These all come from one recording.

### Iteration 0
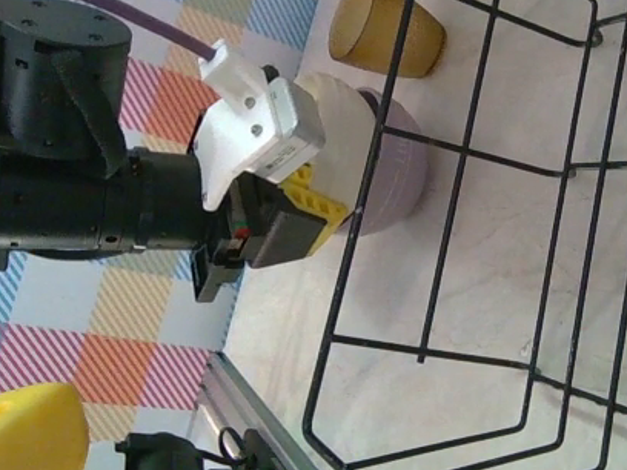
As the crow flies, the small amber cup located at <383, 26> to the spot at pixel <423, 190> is 0.130 metres.
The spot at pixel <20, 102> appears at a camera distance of 0.277 metres.

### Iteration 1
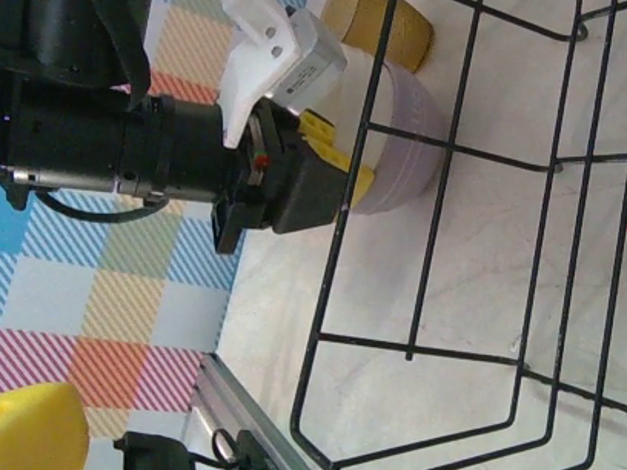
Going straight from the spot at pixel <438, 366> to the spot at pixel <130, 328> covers 0.526 metres.
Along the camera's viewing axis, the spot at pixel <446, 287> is 0.403 metres out.
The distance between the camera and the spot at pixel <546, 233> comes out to 0.331 metres.
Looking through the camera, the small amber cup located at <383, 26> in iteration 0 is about 0.443 metres away.
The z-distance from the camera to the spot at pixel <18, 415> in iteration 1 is 0.085 metres.
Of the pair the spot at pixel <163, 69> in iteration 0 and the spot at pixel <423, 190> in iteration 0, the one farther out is the spot at pixel <163, 69> in iteration 0.
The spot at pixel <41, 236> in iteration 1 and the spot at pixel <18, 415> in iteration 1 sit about 0.731 metres from each other.
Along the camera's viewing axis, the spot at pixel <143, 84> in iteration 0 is 0.775 metres out.
